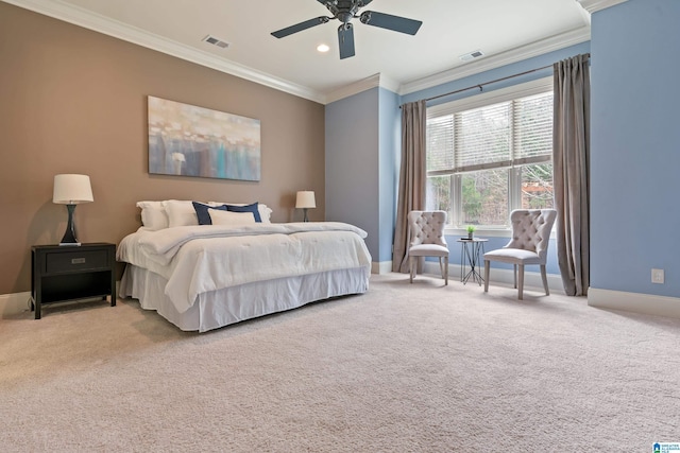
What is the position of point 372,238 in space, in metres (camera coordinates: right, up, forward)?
(0.50, -0.18, 5.22)

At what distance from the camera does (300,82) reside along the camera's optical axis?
17.3 feet

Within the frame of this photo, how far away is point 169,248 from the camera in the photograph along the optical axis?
8.27 feet

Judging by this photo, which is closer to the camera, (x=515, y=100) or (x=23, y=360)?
(x=23, y=360)

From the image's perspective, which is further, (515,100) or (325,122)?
(325,122)

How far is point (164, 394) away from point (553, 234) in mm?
4130

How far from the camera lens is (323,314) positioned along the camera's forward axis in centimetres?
299

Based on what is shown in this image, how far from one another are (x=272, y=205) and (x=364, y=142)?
1.73 metres

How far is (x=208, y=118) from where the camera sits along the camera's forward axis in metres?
4.38

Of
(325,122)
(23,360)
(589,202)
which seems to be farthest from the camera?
(325,122)

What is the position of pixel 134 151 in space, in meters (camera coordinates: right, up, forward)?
(-2.32, 0.85, 3.83)

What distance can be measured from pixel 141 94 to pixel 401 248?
3933 millimetres

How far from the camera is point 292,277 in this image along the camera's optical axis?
3.06 metres

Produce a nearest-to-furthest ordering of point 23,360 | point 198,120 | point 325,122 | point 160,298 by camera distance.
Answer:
point 23,360 → point 160,298 → point 198,120 → point 325,122

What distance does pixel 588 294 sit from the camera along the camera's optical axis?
330 centimetres

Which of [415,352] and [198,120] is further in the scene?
[198,120]

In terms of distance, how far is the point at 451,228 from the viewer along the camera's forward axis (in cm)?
490

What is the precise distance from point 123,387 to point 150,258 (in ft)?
4.62

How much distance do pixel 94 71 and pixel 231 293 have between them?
289 centimetres

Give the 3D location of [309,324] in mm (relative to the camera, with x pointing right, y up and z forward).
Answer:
(-242, -783, 2717)

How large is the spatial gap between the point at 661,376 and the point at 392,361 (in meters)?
1.40

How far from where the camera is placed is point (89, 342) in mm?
2312

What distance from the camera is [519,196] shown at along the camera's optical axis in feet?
14.1
